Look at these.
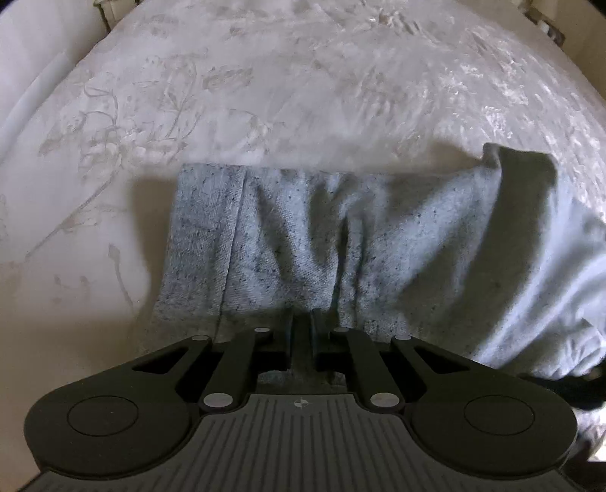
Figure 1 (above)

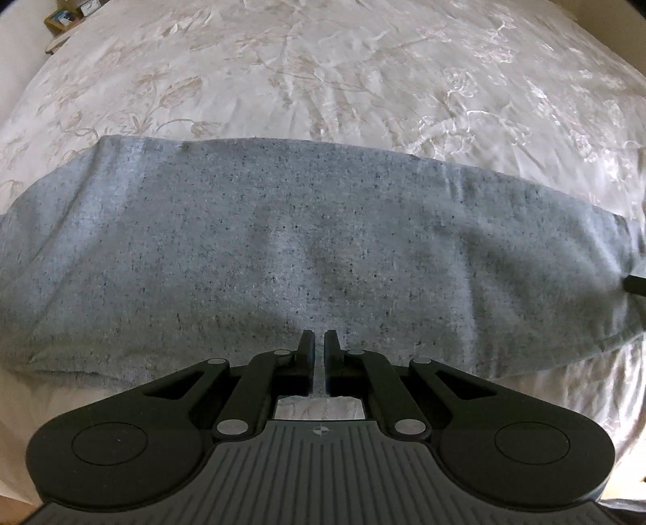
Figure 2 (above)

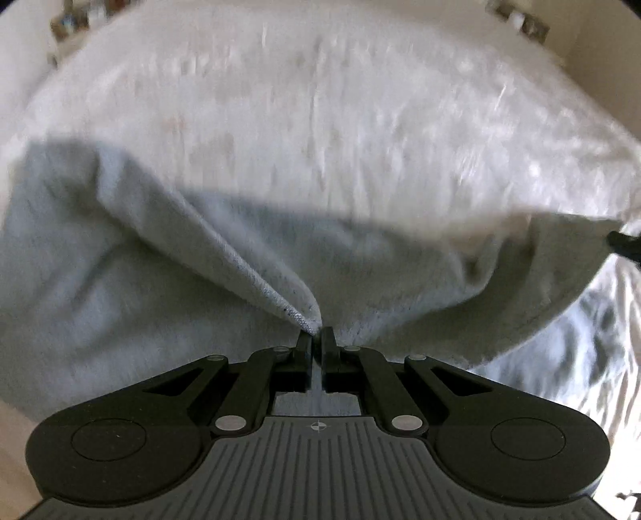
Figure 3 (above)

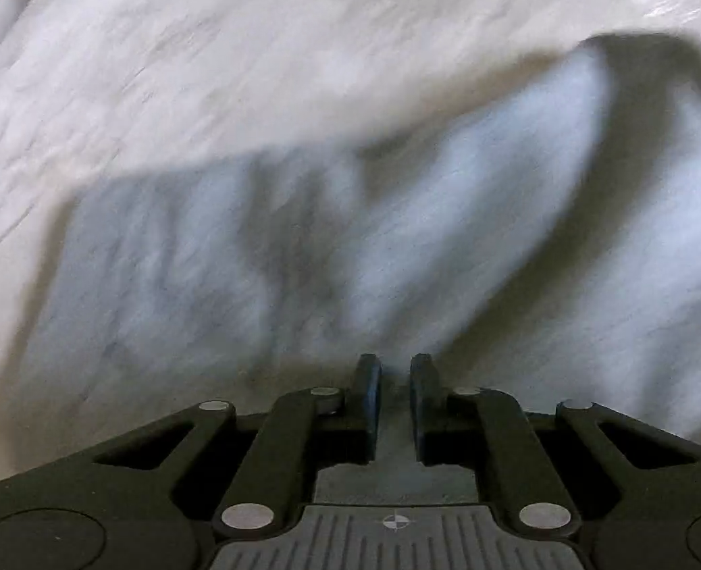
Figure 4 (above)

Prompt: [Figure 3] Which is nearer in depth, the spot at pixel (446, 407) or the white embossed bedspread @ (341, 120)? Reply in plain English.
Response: Pretty sure it's the spot at pixel (446, 407).

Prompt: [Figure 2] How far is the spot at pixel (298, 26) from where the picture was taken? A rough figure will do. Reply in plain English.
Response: 12 inches.

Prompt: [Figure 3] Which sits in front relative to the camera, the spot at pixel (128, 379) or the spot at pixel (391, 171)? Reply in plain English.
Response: The spot at pixel (128, 379), it seems.

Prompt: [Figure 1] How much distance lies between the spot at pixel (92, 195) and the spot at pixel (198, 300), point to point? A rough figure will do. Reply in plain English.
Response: Roughly 5 inches.

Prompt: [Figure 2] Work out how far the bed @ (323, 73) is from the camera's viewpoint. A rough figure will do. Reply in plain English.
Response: The bed @ (323, 73) sits about 11 inches away.

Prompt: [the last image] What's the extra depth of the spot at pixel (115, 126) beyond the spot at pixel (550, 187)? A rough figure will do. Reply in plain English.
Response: Around 3 inches, I think.

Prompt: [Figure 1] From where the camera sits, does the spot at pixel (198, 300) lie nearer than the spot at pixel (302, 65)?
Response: Yes

